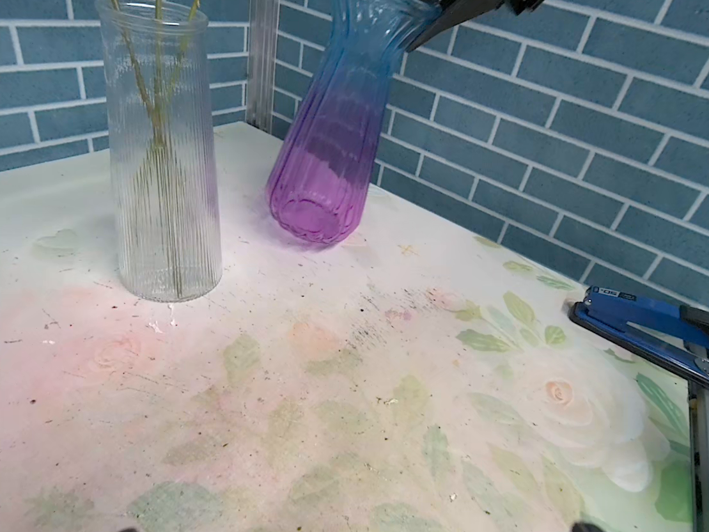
What is the distance between the camera and the tilted purple-blue vase at x=327, y=142 (cm)? Answer in a sentence. The range from the camera to the tilted purple-blue vase at x=327, y=142 is 40.4 cm.
Which is the more distant of the spot at pixel x=115, y=298 and the spot at pixel x=571, y=29? Answer in a sentence. Of the spot at pixel x=115, y=298 and the spot at pixel x=571, y=29, the one sitting further away is the spot at pixel x=571, y=29.
Is distance camera to the spot at pixel x=48, y=171 smaller than 20 cm? Yes or no? no
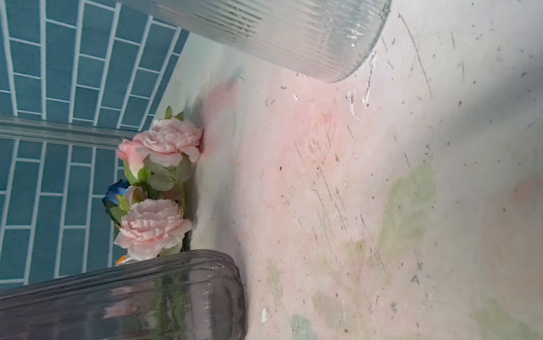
What is the distance between the camera and the vase at x=40, y=322 (cm)? Answer in a sentence. The range from the camera to the vase at x=40, y=322 is 29.7 cm.
Which is the more distant of the spot at pixel x=520, y=199 and the spot at pixel x=425, y=155? Answer in a sentence. Of the spot at pixel x=520, y=199 and the spot at pixel x=425, y=155, the one sitting further away is the spot at pixel x=425, y=155.
Is distance camera to the spot at pixel x=63, y=62 smaller than 34 cm? Yes or no? no
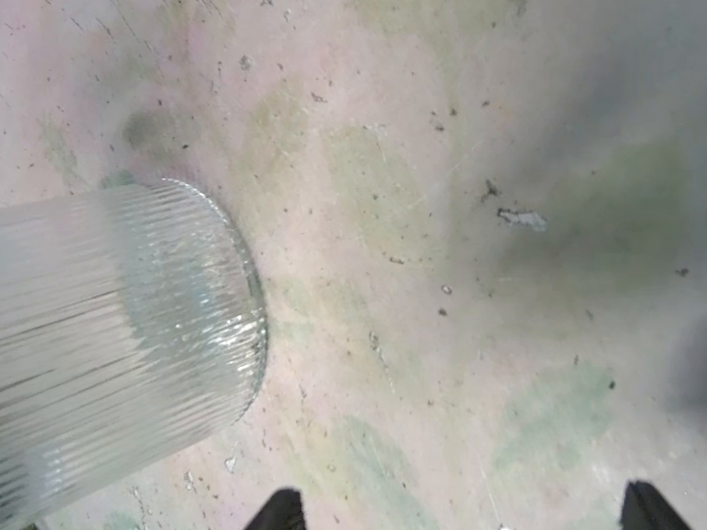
What is the distance between the camera and the spot at pixel x=607, y=172 (cm)? Answer in a sentence. The range from the camera to the spot at pixel x=607, y=172 is 10.3 cm.
Which is the more distant of the spot at pixel x=112, y=92 and the spot at pixel x=299, y=157? Answer in a sentence. Of the spot at pixel x=112, y=92 and the spot at pixel x=299, y=157, the one sitting further away is the spot at pixel x=112, y=92.
Is distance camera to the spot at pixel x=208, y=338 smaller than 12 cm? Yes or no? no
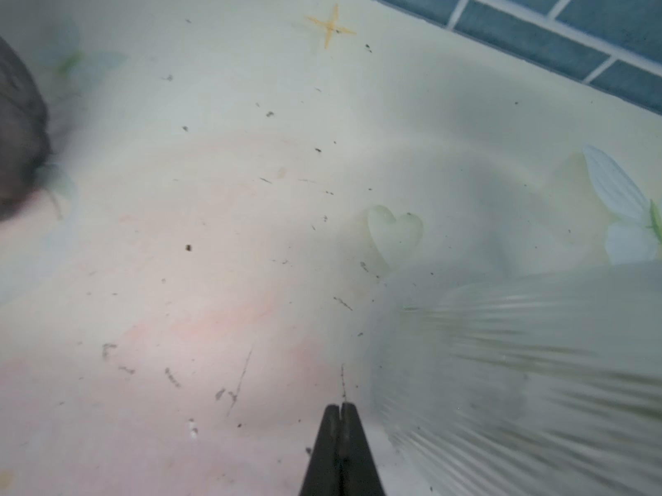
What is the distance between the camera and the spot at pixel x=52, y=401 (cm)? Answer in a sentence. The range from the camera to the spot at pixel x=52, y=401 is 11.7 cm.
Which is the more distant of the spot at pixel x=501, y=204 and the spot at pixel x=281, y=338? Answer in a sentence. Of the spot at pixel x=501, y=204 and the spot at pixel x=281, y=338, the one sitting further away is the spot at pixel x=501, y=204.
Is distance camera to the spot at pixel x=58, y=379 smaller than 30 cm? Yes or no? yes
